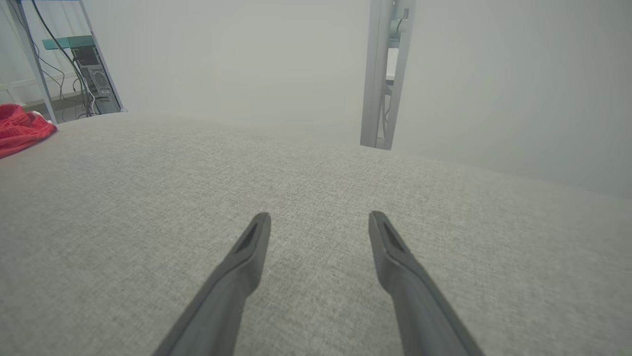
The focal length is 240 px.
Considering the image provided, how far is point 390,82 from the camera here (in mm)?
483

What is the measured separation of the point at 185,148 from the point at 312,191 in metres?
0.159

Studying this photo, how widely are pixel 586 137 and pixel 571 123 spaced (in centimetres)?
3.4

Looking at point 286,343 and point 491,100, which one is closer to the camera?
point 286,343

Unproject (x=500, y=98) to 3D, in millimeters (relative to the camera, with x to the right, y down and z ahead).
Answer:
(317, -167, 408)

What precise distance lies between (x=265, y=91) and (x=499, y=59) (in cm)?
48.8

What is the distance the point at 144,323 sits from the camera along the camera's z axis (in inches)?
3.30

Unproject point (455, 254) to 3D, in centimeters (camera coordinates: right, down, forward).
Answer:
(6.4, 2.7, 11.0)

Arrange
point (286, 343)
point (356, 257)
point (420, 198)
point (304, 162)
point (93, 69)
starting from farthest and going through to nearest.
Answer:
point (93, 69)
point (304, 162)
point (420, 198)
point (356, 257)
point (286, 343)

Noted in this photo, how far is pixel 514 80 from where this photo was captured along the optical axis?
38.6cm

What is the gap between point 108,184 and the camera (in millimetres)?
180

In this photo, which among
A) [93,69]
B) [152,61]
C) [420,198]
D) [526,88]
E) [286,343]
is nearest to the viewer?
[286,343]

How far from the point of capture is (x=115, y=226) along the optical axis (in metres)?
0.132

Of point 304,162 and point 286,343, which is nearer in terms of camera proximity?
point 286,343

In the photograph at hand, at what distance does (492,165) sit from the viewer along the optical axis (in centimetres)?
46.4

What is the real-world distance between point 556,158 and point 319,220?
50.2 centimetres

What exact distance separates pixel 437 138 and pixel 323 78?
0.272 metres

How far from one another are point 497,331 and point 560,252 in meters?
0.063

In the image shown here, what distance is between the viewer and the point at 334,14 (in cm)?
45.9

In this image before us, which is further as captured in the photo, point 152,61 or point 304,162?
point 152,61

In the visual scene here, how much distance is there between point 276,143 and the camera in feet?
0.831

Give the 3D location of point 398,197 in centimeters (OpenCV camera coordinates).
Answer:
(5.5, 0.1, 16.2)

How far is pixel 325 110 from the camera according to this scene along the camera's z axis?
0.567 metres
